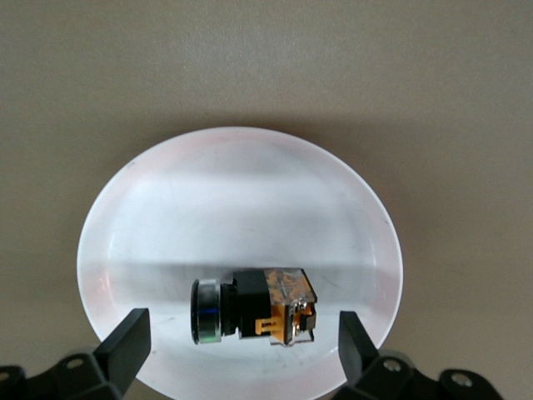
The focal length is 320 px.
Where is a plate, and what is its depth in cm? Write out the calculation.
Location: (215, 202)
Opposite edges: (77, 263), (401, 263)
Size in pixels = 401 - 77 = 324 px
True size: about 18.1 cm
Distance from the camera = focal length * true size / size in pixels = 320 * 18.1 / 324 = 17.9 cm
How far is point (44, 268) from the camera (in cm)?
20.3
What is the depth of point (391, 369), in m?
0.102
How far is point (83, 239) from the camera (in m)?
0.173
